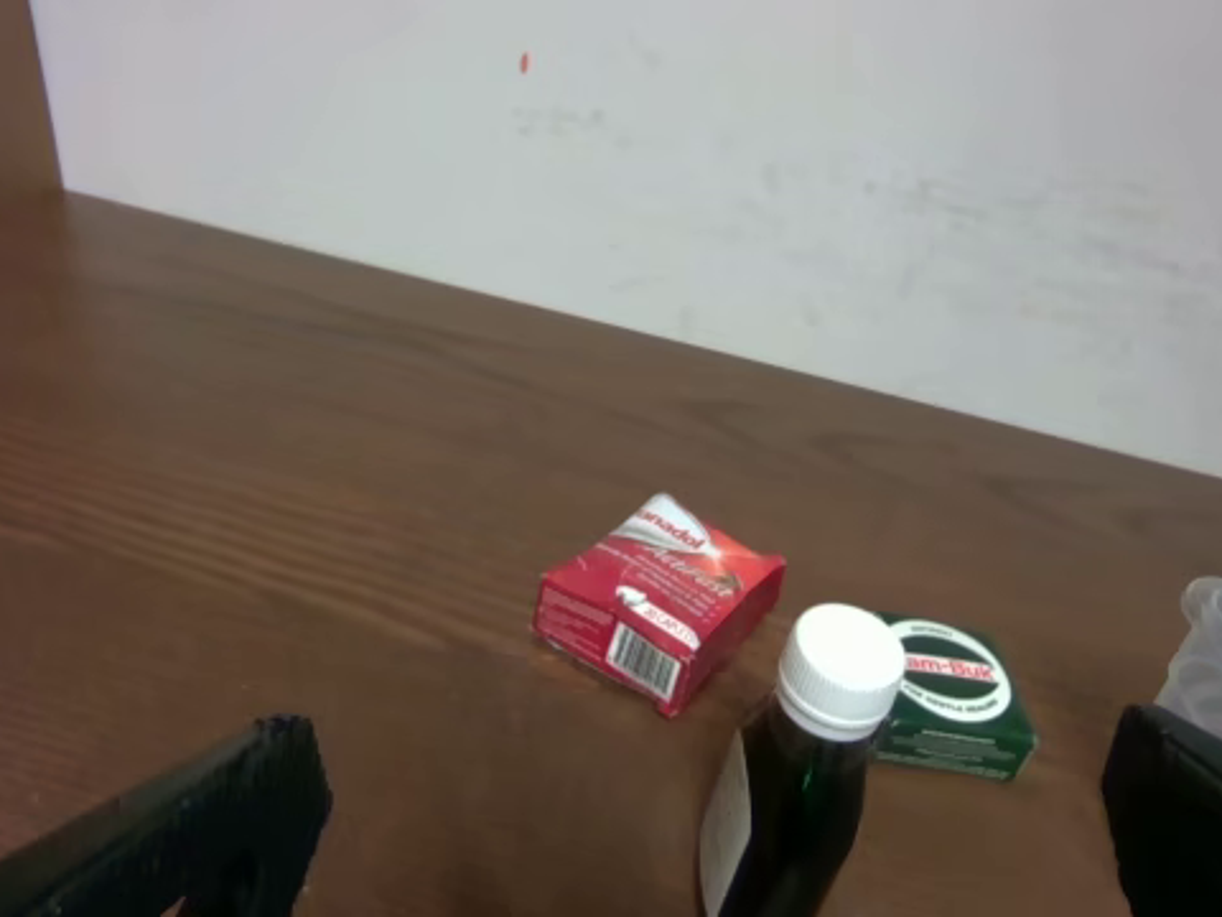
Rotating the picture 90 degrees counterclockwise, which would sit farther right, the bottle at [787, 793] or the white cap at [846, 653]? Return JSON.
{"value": "the bottle"}
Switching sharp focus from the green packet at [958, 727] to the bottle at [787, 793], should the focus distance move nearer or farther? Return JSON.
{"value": "nearer"}
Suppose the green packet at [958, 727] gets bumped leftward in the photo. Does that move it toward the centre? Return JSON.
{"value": "yes"}
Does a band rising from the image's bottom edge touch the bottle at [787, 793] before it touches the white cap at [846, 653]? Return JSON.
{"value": "yes"}
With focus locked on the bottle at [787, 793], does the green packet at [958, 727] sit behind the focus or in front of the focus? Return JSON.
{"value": "behind the focus"}
